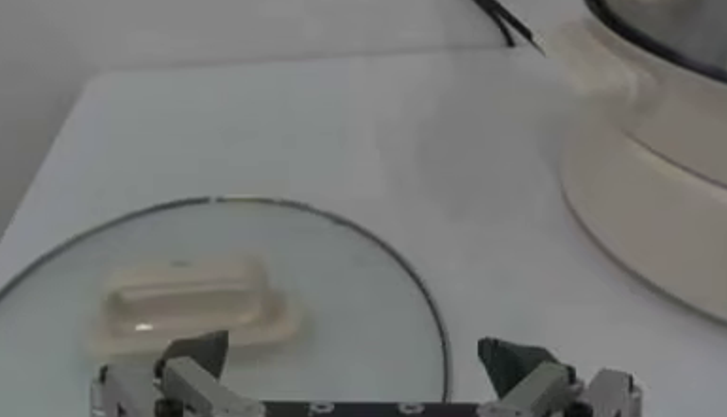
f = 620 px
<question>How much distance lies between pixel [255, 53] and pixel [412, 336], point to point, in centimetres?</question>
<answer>Approximately 39.6 cm.</answer>
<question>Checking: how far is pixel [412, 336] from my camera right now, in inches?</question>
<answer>About 14.6 in.</answer>
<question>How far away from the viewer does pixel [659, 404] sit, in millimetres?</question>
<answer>The depth is 346 mm.</answer>
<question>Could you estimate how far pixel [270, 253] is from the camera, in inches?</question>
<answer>Estimated at 16.5 in.</answer>
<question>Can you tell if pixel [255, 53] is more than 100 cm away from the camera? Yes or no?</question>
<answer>no</answer>
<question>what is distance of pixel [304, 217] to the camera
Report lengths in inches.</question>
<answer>The depth is 17.8 in.</answer>
